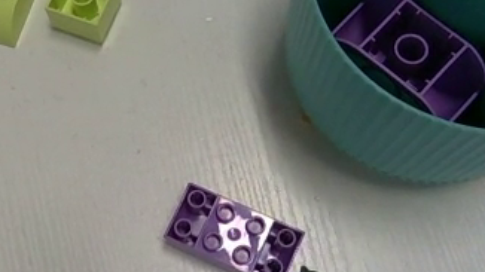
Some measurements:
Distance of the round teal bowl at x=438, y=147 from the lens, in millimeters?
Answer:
237mm
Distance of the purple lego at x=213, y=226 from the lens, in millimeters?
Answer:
292mm
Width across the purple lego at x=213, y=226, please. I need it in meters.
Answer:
0.032m
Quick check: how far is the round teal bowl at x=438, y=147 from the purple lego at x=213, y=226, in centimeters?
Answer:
10.8cm
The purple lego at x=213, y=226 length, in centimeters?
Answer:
6.3cm
